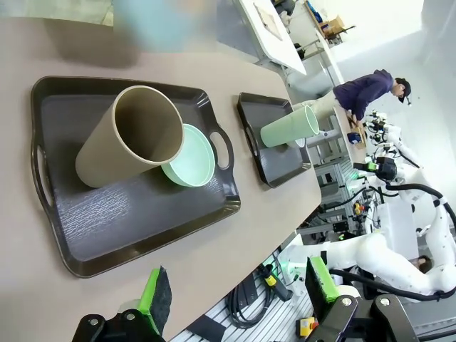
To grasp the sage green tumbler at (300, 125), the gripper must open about 7cm.
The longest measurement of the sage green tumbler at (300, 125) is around 18cm.
